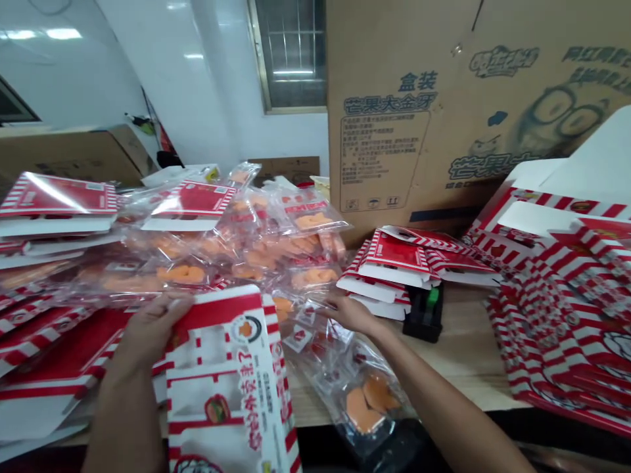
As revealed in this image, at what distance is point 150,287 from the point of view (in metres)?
0.36

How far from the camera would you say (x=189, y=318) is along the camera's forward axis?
251 mm

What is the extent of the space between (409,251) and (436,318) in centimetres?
20.7

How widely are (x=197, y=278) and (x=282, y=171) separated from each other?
1779 mm

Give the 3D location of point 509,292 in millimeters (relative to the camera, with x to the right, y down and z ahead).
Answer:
(399, 154, 440)

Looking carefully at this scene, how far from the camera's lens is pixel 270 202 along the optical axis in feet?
1.82

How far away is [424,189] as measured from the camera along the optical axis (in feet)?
1.77

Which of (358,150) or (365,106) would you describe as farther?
(358,150)

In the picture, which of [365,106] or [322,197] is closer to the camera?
[365,106]

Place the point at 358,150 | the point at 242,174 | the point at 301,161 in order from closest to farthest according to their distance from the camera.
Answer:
1. the point at 358,150
2. the point at 242,174
3. the point at 301,161

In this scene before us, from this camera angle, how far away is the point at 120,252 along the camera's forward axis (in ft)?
1.40

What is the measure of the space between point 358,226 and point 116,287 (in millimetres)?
559

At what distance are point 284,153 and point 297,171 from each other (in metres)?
0.23

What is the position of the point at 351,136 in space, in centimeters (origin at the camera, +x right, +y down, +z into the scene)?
(7.5, -27.5, 42.6)

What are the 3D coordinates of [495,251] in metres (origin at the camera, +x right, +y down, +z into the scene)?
(0.442, 0.048, 0.521)

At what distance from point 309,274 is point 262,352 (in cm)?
30.3

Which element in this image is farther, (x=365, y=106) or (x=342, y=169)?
(x=342, y=169)

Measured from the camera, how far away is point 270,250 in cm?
48.9

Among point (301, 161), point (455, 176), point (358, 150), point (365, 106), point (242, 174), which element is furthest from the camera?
point (301, 161)

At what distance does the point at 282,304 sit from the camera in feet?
1.40

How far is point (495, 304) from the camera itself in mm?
464

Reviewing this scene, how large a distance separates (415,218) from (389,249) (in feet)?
0.67

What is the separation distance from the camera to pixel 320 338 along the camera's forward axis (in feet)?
1.27
